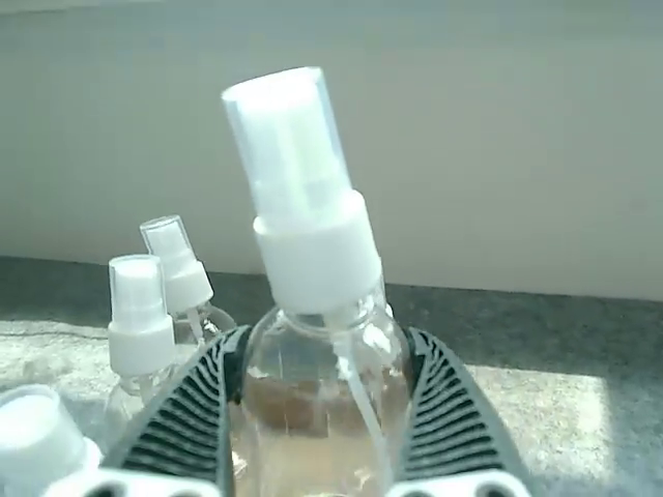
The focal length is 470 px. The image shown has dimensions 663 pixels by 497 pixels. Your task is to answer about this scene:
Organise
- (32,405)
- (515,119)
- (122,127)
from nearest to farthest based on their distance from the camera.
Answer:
(32,405) → (515,119) → (122,127)

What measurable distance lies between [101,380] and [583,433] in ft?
1.022

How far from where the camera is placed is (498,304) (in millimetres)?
385

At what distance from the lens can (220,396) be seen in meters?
0.097

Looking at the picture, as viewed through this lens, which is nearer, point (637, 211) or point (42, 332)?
point (637, 211)

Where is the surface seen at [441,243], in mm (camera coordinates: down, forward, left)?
(-5, 397, -84)

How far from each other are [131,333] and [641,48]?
0.341 m

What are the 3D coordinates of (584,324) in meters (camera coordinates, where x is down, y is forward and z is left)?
(0.057, 0.356, -0.183)

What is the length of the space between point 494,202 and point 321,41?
18.0 cm

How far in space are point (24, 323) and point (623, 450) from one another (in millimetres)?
446

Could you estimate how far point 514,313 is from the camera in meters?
0.373

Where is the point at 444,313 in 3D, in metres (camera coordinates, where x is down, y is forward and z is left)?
(0.052, 0.378, -0.082)

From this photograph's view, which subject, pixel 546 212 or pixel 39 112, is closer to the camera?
pixel 546 212

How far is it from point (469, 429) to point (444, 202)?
306 millimetres

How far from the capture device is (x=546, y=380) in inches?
12.03

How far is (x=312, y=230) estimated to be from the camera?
90mm

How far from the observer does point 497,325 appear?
36.0 cm

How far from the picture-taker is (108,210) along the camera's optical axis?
459 millimetres

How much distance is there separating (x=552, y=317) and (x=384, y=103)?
21.1 cm

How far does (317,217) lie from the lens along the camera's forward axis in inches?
3.52

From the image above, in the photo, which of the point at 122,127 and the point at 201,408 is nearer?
the point at 201,408

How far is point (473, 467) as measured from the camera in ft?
0.262

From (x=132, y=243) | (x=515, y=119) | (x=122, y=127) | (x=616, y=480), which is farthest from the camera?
(x=132, y=243)
